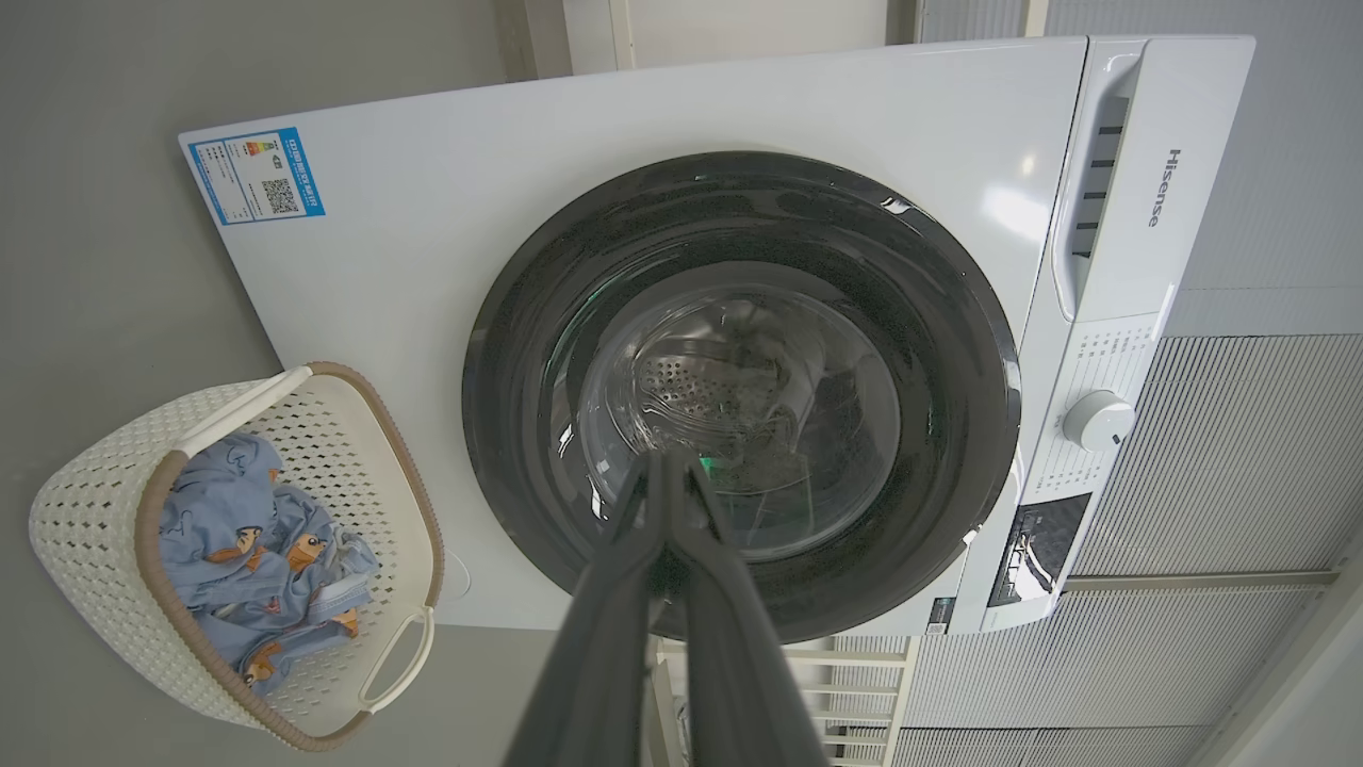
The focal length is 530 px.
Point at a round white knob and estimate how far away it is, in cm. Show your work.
Position in the image: (1098, 420)
Endpoints: (1080, 447), (1117, 395)
Size in the image = sqrt((1117 - 1080)^2 + (447 - 395)^2) = 64 px
True size ≈ 5.1 cm
Distance = focal length * true size / size in the image = 530 * 5.1 / 64 = 42.2 cm
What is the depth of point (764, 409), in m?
0.501
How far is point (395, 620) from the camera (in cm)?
49.8
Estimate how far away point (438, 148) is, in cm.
37.1
